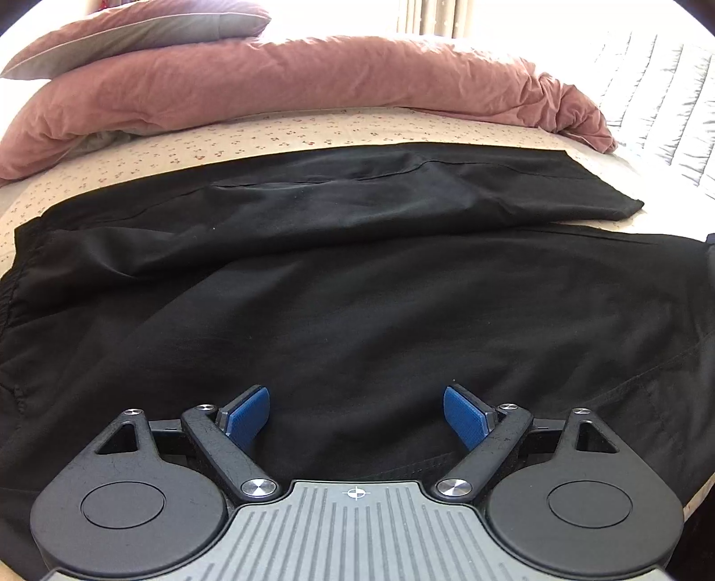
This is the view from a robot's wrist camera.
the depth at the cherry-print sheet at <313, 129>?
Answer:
48.1 cm.
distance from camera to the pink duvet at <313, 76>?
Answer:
50.8 cm.
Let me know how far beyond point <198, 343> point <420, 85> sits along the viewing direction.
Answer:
43.1 cm.
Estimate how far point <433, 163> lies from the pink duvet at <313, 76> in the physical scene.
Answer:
35.3 cm.
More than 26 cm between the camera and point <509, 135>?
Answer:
Yes.
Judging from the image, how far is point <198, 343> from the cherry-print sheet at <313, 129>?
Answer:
44.4 cm.
